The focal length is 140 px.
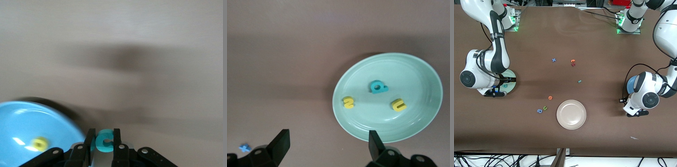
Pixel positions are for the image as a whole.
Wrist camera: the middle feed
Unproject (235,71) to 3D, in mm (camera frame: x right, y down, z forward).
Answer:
(-220, -27, 283)

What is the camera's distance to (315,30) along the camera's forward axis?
0.770ft

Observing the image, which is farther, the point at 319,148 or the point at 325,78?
the point at 319,148

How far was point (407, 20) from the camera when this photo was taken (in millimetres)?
216

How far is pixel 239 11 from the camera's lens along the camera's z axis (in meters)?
0.232

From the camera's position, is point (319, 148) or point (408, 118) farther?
point (319, 148)

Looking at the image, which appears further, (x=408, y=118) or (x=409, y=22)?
(x=408, y=118)

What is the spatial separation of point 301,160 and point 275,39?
1.113 feet

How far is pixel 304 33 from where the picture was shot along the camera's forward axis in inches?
9.38

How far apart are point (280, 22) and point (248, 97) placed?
0.626 feet

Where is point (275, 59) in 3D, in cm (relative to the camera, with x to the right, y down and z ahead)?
(-12.5, -4.8, 26.4)

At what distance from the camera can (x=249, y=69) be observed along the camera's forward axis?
0.912 feet

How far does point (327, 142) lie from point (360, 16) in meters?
0.300

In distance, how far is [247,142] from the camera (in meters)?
0.377

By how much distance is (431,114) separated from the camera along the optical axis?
0.848 ft

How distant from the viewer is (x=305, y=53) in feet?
0.833

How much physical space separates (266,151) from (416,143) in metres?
0.339
